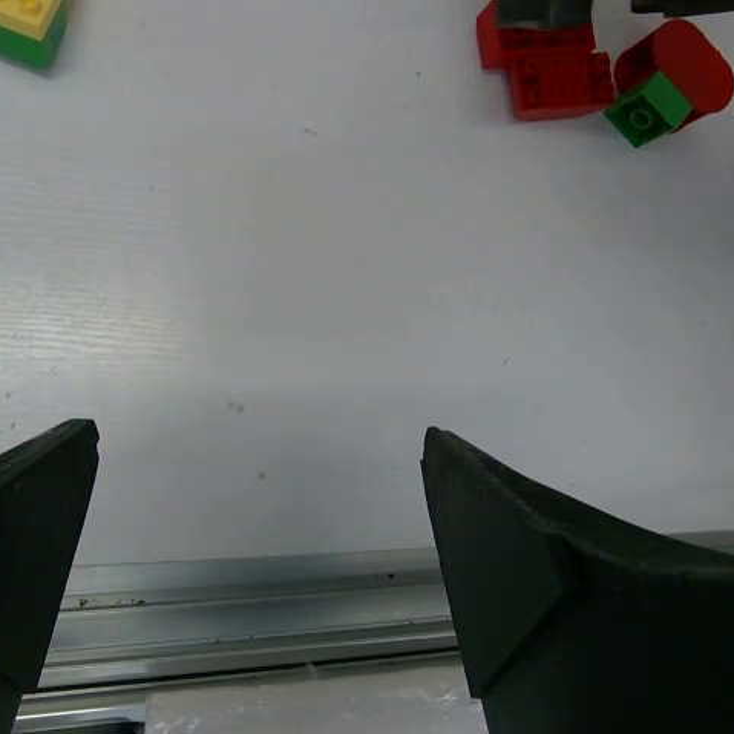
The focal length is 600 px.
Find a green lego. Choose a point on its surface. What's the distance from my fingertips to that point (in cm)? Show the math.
Where the fingertips would meet: pixel (255, 439), depth ≈ 14.9 cm
Green lego: pixel (650, 112), depth ≈ 35.8 cm
Forward = object depth - fingertip depth = 35.8 - 14.9 = 20.9 cm
Right of the fingertips ≈ 22.8 cm
Down from the fingertips ≈ -17.2 cm
Straight-line distance = √(forward² + right² + down²) = √(20.9² + 22.8² + (-17.2)²) = 35.4 cm
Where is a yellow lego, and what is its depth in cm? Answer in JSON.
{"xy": [16, 20], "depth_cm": 27.9}
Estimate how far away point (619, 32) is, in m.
0.381
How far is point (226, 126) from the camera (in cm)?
33.1
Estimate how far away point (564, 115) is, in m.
0.363
